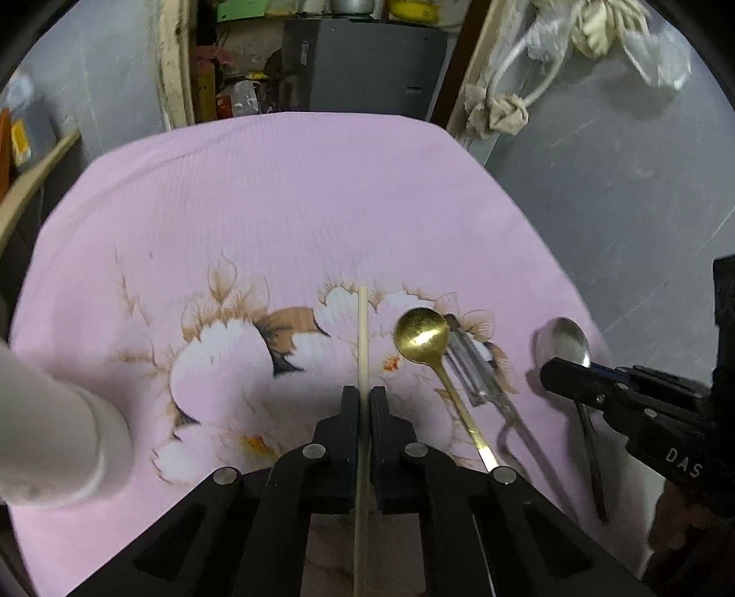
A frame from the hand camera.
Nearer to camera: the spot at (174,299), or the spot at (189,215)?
The spot at (174,299).

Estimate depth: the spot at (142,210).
6 in.

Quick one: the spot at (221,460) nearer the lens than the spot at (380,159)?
Yes.

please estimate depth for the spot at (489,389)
5 in.

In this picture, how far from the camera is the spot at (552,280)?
8 in.

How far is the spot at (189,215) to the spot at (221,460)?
6 in.

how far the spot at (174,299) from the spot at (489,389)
7 in.

